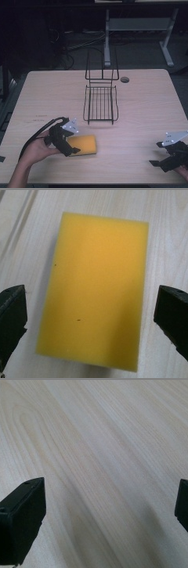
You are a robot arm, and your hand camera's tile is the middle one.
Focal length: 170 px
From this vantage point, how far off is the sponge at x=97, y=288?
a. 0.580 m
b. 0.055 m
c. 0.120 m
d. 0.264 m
c.
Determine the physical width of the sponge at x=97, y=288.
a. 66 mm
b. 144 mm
a.
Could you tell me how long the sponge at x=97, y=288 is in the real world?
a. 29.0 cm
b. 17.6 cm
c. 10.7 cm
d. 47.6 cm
c.
